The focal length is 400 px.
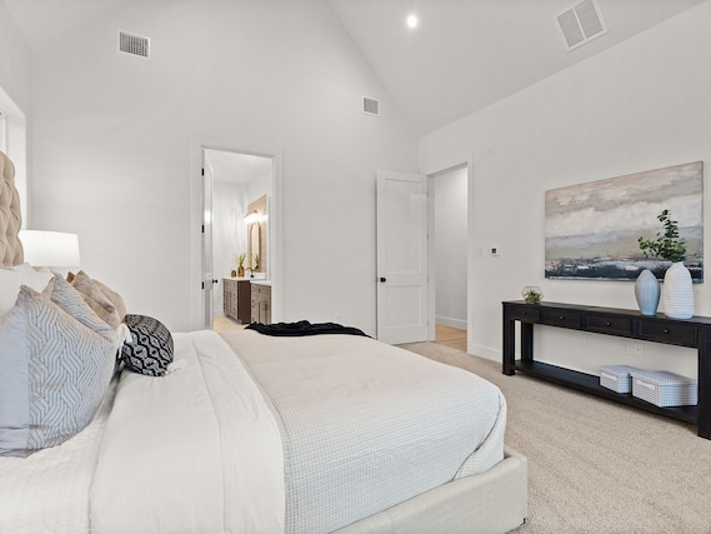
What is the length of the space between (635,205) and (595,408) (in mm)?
1583

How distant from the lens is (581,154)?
11.4 feet

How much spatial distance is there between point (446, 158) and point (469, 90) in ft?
2.67

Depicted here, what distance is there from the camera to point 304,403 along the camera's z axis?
1.31 meters

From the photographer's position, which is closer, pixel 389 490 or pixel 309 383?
pixel 389 490

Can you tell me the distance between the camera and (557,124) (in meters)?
3.65

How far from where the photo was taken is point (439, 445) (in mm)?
1341

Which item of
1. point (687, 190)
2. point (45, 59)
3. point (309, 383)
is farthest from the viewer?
point (45, 59)

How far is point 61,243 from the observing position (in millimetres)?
2745

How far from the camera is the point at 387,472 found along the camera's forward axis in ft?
4.05

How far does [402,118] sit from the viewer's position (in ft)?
16.8

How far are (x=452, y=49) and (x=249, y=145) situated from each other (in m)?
2.33

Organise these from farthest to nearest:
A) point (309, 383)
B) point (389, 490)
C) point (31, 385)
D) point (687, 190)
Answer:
1. point (687, 190)
2. point (309, 383)
3. point (389, 490)
4. point (31, 385)

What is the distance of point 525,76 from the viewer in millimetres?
3831

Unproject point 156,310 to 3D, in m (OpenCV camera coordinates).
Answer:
(-1.88, 0.41, 3.75)

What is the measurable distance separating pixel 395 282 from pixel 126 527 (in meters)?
4.26

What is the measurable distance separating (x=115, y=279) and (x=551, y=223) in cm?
404

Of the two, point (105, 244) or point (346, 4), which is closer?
point (105, 244)

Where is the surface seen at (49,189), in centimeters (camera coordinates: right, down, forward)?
(-260, -66, 337)

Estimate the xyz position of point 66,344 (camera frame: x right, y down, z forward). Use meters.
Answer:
(-0.78, 0.21, 1.07)

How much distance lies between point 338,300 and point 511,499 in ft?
10.9

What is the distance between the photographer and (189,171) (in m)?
3.89

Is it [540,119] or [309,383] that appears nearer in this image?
[309,383]
